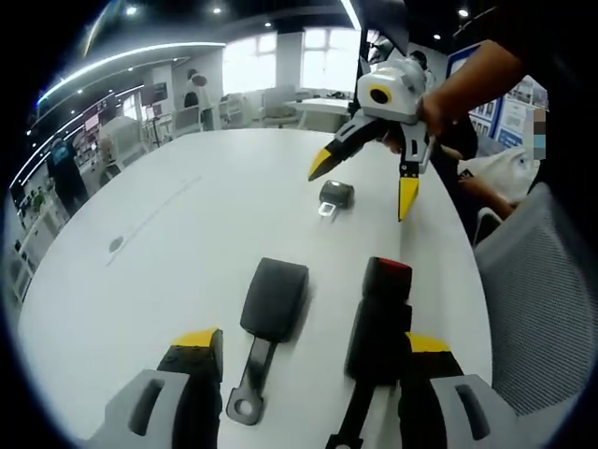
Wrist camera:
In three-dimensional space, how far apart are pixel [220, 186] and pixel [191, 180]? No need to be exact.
4 inches

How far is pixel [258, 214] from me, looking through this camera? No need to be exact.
11 inches

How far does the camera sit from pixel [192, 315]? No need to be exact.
7 inches

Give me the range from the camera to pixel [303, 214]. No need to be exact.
12 inches

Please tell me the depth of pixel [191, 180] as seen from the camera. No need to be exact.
15 inches

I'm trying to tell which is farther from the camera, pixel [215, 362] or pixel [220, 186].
Pixel [220, 186]

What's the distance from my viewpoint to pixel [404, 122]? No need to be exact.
8 inches

